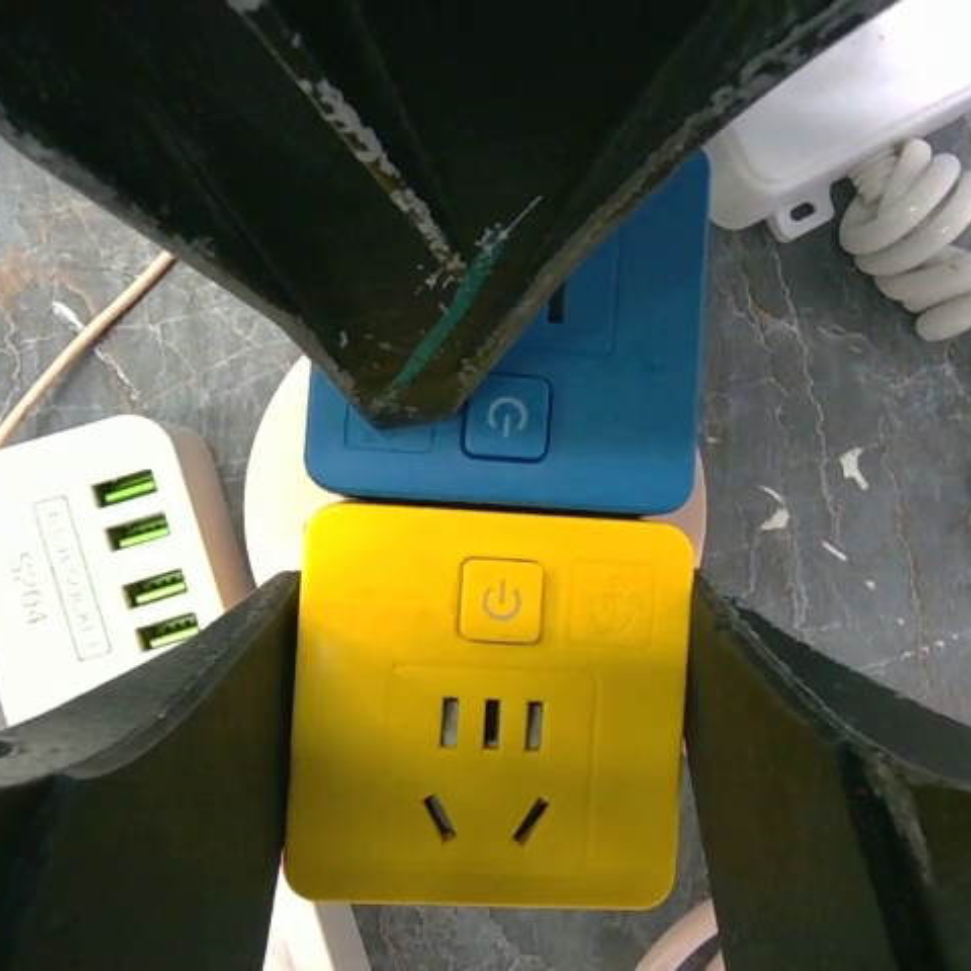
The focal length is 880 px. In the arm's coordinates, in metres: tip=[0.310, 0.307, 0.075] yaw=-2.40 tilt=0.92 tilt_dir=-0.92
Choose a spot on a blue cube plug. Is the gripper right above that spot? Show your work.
Blue cube plug: at (567, 435)
Spot straight below the gripper: (492, 586)
Gap right in the picture: about 0.010 m
Gap up in the picture: about 0.024 m
Picture right, in the arm's axes = (cos(yaw), sin(yaw)) = (cos(-2.40), sin(-2.40)) = (-0.737, -0.675)
Picture up, in the arm's axes = (-sin(yaw), cos(yaw)) = (0.675, -0.737)
Move = gap right * picture right + gap up * picture up = 0.010 * (-0.737, -0.675) + 0.024 * (0.675, -0.737) = (0.009, -0.024) m
Goal = tip + move = (0.310, 0.307) + (0.009, -0.024) = (0.319, 0.283) m
Length of the move = sqrt(0.009^2 + (-0.024)^2) = 0.026 m
Lined up (within 0.02 m)? 0.026 >= 0.02, so no
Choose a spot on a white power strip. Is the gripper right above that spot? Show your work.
White power strip: at (98, 551)
Spot straight below the gripper: (492, 586)
Gap right in the picture: about -0.077 m
Gap up in the picture: about 0.004 m
Picture right, in the arm's axes = (cos(yaw), sin(yaw)) = (cos(-2.40), sin(-2.40)) = (-0.737, -0.675)
Picture up, in the arm's axes = (-sin(yaw), cos(yaw)) = (0.675, -0.737)
Move = gap right * picture right + gap up * picture up = -0.077 * (-0.737, -0.675) + 0.004 * (0.675, -0.737) = (0.059, 0.049) m
Goal = tip + move = (0.310, 0.307) + (0.059, 0.049) = (0.369, 0.356) m
Length of the move = sqrt(0.059^2 + 0.049^2) = 0.077 m
Lined up (within 0.02 m)? 0.077 >= 0.02, so no
